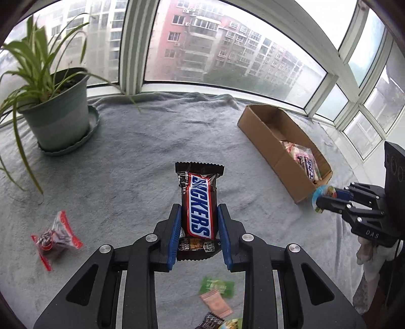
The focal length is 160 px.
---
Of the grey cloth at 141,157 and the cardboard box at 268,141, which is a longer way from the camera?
cardboard box

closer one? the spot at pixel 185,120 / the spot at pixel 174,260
spot at pixel 174,260

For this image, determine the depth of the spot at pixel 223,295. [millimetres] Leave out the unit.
149

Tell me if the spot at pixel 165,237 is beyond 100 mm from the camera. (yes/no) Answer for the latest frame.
No.

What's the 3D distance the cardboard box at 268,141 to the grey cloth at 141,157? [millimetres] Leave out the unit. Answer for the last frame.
251

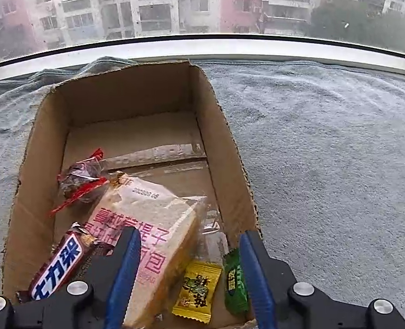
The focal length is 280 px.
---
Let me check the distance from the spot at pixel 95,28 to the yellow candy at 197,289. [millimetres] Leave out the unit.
395

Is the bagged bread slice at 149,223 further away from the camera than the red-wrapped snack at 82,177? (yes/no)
No.

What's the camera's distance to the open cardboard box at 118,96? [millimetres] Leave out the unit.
294

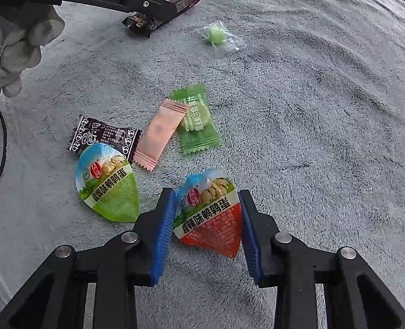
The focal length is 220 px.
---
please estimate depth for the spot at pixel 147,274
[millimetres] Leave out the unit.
68

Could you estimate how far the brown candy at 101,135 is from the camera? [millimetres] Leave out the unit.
138

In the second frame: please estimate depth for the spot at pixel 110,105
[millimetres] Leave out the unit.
299

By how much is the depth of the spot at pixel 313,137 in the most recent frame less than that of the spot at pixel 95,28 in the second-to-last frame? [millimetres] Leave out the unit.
246

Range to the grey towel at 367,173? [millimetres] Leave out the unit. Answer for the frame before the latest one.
269

